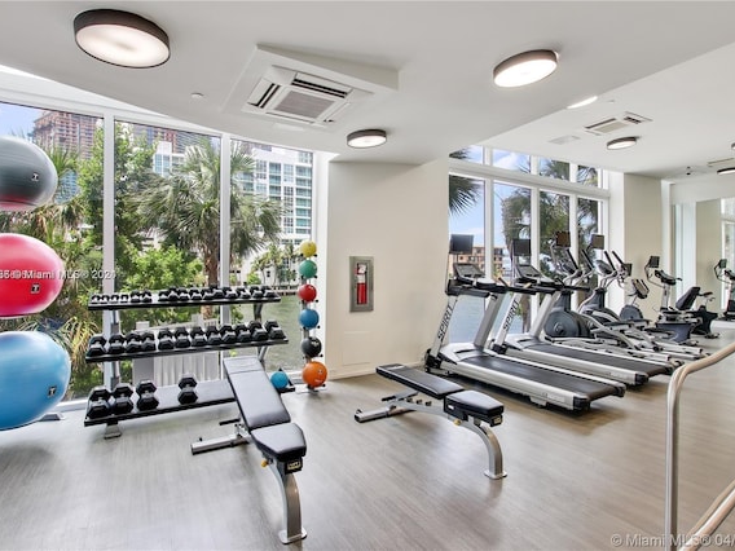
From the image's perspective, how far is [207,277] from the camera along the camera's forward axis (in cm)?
444

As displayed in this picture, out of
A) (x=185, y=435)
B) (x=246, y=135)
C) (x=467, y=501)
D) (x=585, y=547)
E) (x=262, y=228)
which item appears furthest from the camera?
(x=262, y=228)

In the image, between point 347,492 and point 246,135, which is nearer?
point 347,492

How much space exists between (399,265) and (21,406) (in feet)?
13.2

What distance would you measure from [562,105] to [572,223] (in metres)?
5.18

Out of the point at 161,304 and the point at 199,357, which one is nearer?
the point at 161,304

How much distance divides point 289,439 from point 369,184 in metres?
3.72

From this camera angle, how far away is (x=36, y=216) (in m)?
3.64

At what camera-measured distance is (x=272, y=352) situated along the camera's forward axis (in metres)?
4.84

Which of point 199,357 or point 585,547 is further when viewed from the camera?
point 199,357

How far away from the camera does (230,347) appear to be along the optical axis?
3.60 metres

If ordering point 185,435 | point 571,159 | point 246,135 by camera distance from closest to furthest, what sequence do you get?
point 185,435
point 246,135
point 571,159

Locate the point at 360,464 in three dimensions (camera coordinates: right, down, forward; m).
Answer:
(-0.05, 1.32, 2.77)

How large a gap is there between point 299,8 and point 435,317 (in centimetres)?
441

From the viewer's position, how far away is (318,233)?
16.8ft

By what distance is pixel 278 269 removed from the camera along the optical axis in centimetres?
486

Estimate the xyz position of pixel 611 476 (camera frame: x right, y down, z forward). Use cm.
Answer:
(159, 131, 260)

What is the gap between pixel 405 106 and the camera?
3.25 m

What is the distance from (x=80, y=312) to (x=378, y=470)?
3.25 m

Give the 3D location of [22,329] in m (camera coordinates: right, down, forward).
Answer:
(-3.17, 0.49, 3.61)

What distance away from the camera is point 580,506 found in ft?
7.43

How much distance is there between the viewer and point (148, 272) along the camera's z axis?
413 centimetres

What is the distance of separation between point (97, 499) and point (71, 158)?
10.2ft
